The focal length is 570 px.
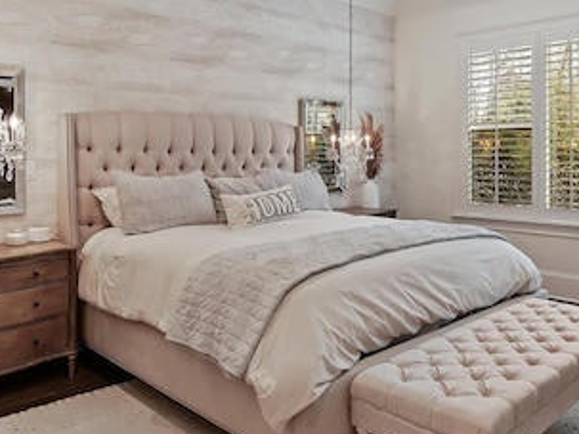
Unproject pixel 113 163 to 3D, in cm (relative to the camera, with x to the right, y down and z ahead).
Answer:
(-122, -39, 399)

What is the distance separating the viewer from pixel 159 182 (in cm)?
379

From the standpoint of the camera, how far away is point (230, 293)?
2559 mm

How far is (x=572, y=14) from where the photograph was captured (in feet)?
15.6

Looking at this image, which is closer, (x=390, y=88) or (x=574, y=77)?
(x=574, y=77)

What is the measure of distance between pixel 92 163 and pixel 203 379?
186 cm

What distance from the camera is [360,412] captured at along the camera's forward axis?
2.26m

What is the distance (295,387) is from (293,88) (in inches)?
143

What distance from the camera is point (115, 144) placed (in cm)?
400

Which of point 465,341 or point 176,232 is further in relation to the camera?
point 176,232

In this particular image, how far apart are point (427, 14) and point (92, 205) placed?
4030mm

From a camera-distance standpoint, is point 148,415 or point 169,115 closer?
point 148,415

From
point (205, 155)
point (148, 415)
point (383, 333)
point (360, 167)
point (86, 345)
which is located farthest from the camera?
point (360, 167)

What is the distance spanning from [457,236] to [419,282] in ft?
2.42

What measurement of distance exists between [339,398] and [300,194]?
2.29m

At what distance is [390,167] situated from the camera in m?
6.35

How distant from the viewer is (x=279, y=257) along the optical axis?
2704mm

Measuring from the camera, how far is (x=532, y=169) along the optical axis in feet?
17.2

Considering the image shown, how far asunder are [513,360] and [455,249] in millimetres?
837

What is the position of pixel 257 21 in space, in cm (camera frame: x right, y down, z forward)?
(-29, -177, 495)

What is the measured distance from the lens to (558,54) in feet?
16.2

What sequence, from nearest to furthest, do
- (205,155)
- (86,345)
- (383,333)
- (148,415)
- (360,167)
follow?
(383,333) < (148,415) < (86,345) < (205,155) < (360,167)

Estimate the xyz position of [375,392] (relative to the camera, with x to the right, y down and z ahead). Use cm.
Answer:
(33, 64, 220)
